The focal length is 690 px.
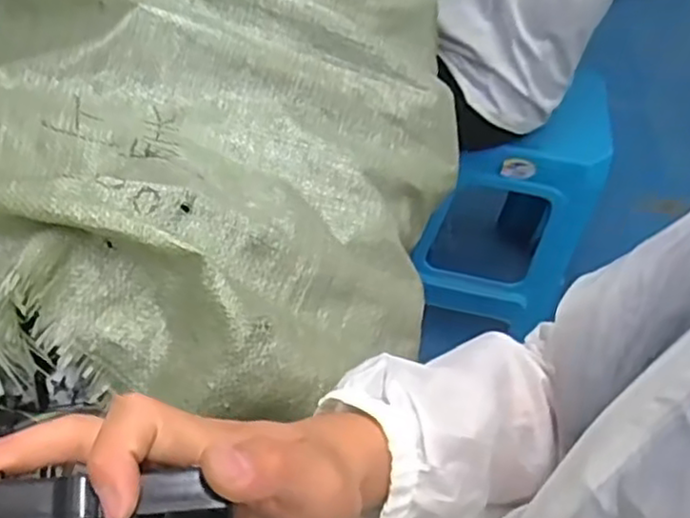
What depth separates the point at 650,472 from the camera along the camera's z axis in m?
0.28

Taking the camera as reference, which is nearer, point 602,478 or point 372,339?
point 602,478

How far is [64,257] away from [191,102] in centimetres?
19.0

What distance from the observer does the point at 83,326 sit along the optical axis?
1.286 feet

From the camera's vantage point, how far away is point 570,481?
31.4cm

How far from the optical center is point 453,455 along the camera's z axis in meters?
0.34

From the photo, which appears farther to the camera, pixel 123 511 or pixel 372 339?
pixel 372 339

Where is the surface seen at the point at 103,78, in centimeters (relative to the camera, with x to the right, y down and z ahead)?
(-18.3, -13.5, 51.5)

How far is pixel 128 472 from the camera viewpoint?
0.22 metres

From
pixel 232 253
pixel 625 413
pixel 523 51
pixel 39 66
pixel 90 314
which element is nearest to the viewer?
pixel 625 413

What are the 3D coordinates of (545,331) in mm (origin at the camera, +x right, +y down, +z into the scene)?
(131, 50, 479)

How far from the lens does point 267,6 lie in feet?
1.90

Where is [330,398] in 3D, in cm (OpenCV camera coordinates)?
(-0.8, 7.4, 36.3)

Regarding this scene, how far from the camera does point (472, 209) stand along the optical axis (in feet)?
4.39

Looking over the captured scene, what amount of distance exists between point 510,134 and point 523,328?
0.43 metres

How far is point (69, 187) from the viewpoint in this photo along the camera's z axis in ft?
1.30

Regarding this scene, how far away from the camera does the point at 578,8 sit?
1.06m

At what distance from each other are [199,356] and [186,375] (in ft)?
0.05

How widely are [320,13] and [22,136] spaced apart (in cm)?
26.2

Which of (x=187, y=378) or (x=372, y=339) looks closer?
(x=187, y=378)

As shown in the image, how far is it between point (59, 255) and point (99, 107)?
154 mm

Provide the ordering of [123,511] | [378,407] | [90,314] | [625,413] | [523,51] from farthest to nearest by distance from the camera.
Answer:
[523,51] → [90,314] → [378,407] → [625,413] → [123,511]

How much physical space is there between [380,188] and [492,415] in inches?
8.98
